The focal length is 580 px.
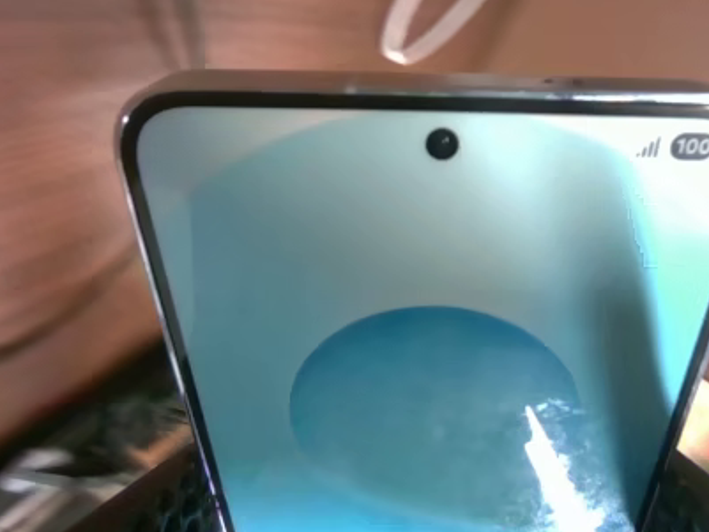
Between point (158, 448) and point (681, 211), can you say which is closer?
point (681, 211)

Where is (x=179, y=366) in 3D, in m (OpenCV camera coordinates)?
(-0.023, 0.013, 0.080)

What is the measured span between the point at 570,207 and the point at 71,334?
36.2cm

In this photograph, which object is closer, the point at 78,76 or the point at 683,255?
the point at 683,255

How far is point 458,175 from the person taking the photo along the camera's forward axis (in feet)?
0.200

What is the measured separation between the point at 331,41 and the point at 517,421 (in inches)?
14.38

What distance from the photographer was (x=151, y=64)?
276 millimetres

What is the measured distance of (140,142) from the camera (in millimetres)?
65

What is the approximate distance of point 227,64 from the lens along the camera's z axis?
1.052 feet

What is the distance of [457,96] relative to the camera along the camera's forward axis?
0.057 meters

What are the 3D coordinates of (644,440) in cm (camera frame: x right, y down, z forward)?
(4.1, 2.5, 7.5)

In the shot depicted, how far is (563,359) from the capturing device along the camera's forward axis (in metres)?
0.071

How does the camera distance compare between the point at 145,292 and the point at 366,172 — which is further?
the point at 145,292

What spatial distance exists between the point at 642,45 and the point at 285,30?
0.547 metres

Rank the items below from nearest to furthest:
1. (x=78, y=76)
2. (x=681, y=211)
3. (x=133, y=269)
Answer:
(x=681, y=211) < (x=78, y=76) < (x=133, y=269)

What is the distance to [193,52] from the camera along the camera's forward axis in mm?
293

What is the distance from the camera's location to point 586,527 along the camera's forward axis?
85 millimetres

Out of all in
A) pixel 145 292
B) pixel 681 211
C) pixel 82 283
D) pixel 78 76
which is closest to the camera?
pixel 681 211

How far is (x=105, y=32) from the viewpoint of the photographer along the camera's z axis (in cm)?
24.4

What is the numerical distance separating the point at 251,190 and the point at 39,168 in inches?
9.19

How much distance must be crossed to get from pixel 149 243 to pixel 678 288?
2.47 inches

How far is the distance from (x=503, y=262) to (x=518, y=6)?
77.5cm

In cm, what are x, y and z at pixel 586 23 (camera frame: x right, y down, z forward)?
(30.0, -31.5, 70.9)
